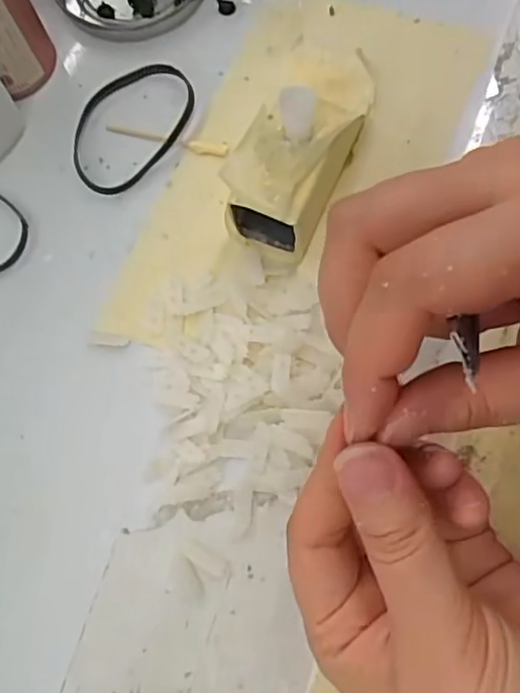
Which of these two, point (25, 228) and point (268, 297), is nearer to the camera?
point (268, 297)

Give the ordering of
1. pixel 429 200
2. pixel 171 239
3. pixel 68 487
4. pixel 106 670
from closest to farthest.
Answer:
1. pixel 429 200
2. pixel 106 670
3. pixel 68 487
4. pixel 171 239

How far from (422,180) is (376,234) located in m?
0.018

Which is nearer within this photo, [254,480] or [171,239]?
[254,480]

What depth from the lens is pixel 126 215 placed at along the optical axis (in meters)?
0.298

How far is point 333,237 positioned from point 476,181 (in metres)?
0.037

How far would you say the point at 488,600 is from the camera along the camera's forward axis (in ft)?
0.615

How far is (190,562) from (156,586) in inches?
0.61

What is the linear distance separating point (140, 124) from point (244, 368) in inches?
5.27

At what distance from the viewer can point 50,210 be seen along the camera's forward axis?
0.988ft

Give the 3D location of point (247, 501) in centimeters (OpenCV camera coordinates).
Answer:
(-0.5, 6.1, 24.9)

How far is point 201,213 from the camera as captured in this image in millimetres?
293

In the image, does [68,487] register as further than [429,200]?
Yes

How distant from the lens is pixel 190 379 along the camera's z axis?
0.862 ft

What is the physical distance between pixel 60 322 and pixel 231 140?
112 mm

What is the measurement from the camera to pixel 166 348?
0.271 m

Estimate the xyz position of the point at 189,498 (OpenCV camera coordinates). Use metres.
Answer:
(-0.027, 0.059, 0.249)

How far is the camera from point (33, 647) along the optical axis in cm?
23.9

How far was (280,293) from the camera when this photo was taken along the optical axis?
0.894 ft

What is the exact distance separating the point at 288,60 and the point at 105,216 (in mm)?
104

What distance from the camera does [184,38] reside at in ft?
1.056

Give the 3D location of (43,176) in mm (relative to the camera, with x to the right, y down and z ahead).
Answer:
(-98, -77, 307)

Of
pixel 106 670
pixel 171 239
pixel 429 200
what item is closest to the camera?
pixel 429 200
